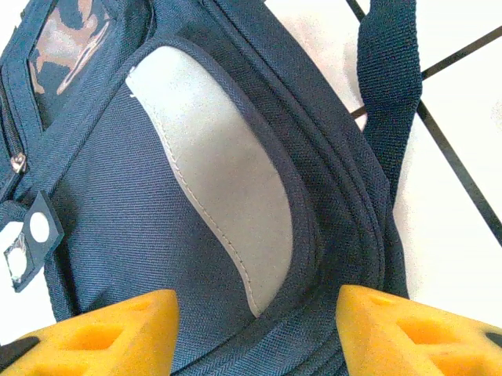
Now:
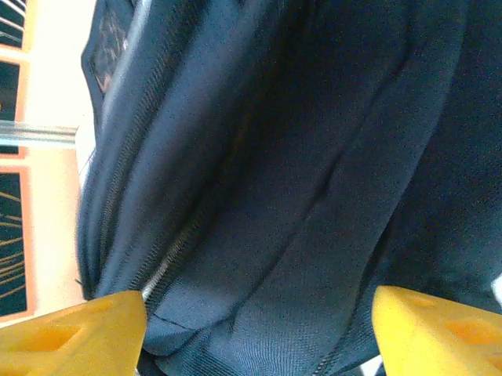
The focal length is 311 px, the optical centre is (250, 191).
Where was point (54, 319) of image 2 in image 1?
on the gripper
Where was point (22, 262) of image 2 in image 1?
out of view
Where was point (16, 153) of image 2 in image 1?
out of view
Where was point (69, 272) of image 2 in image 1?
out of view
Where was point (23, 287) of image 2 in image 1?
out of view
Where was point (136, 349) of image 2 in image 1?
on the gripper
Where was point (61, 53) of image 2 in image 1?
out of view
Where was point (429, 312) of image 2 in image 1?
on the gripper
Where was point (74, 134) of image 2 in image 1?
out of view
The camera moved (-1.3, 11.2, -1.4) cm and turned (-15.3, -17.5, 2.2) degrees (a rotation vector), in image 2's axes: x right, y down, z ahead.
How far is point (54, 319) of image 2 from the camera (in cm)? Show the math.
In image 1: it moves with the camera, so can't triangulate
Depth by eye ≈ 7.2 cm
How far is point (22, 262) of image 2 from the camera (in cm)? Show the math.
In image 1: out of view, so can't triangulate
Depth by eye ≈ 65.2 cm
